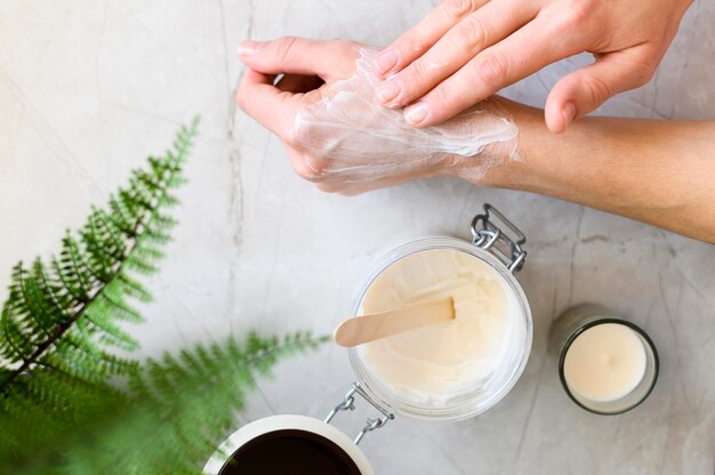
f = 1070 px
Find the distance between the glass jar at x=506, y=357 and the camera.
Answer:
52.8 cm.
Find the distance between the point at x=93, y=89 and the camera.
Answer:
54.7 cm.
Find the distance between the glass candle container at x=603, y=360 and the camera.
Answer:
54.8 cm.
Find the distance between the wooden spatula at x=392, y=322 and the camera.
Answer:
50.8 cm.
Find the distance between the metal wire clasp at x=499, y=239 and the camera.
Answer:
55.0 cm.
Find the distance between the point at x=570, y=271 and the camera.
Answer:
55.8 cm.
